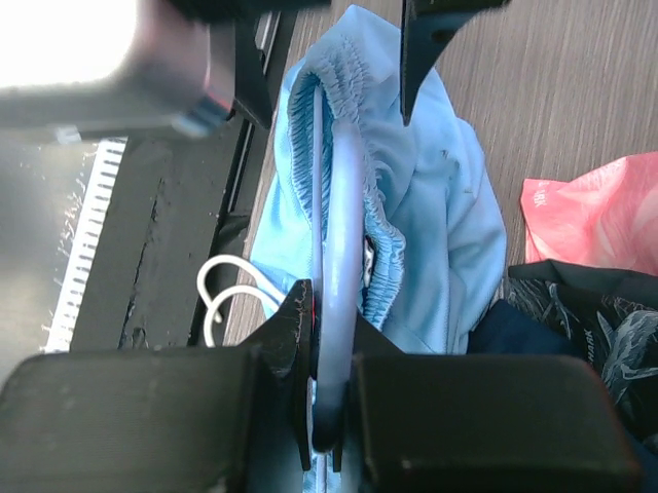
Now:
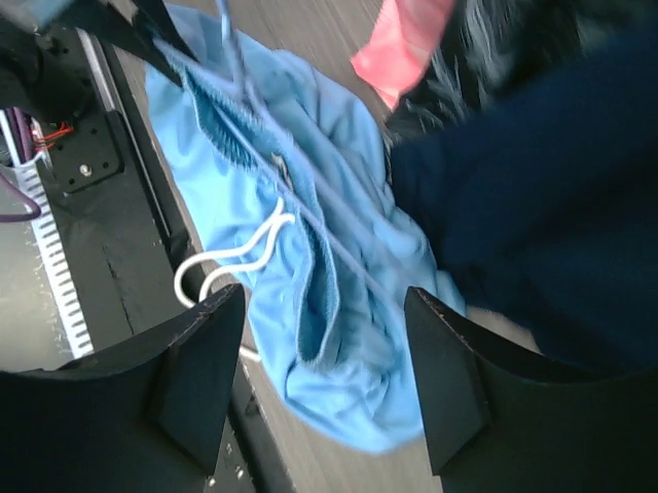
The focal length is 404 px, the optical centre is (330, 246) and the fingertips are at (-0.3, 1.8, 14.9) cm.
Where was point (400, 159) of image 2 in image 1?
[498, 320]
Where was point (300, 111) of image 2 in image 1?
[442, 206]
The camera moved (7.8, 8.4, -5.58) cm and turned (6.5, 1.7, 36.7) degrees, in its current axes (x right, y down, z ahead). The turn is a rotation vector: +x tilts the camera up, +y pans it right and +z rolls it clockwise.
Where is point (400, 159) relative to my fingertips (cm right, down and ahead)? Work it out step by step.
Match in image 1: (498, 320)
Lens distortion: small
Corrected for the turn = (498, 320) rotated by (-6.5, -1.7, -36.7) degrees = (512, 251)
Disparity in x = 512 − 400 = 112 px
Pixels from centre = 512 − 330 = 182 px
Depth = (focal length × move right − pixels from centre × move ahead) / disparity = (404 × 7.8 − 182 × (-5.58)) / 112 = (3151.2 − (-1015.56)) / 112 = 4166.76 / 112 = 37.2 cm
Right of the camera = (x − centre x) × depth / focal length = (400 − 330) × 37.2 / 404 = 6.4 cm
Down from the camera = (y − centre y) × depth / focal length = (159 − 246) × 37.2 / 404 = -8.0 cm
From the fingertips = (right, down, depth) − fingertips = (6.4, -8.0, 37.2) − (-0.3, 1.8, 14.9) = (6.7, -9.8, 22.3) cm
Between the fingers? no
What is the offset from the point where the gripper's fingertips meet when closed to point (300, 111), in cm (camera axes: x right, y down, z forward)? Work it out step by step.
Match in image 1: (442, 206)
Lens distortion: small
Corrected for the turn = (442, 206) rotated by (-6.5, -1.7, -36.7) degrees = (398, 195)
Disparity in x = 398 − 300 = 98 px
Pixels from centre = 398 − 330 = 68 px
Depth = (focal length × move right − pixels from centre × move ahead) / disparity = (404 × 7.8 − 68 × (-5.58)) / 98 = (3151.2 − (-379.44)) / 98 = 3530.64 / 98 = 36.0 cm
Right of the camera = (x − centre x) × depth / focal length = (300 − 330) × 36.0 / 404 = -2.7 cm
Down from the camera = (y − centre y) × depth / focal length = (111 − 246) × 36.0 / 404 = -12.0 cm
From the fingertips = (right, down, depth) − fingertips = (-2.7, -12.0, 36.0) − (-0.3, 1.8, 14.9) = (-2.4, -13.8, 21.1) cm
Between the fingers? no
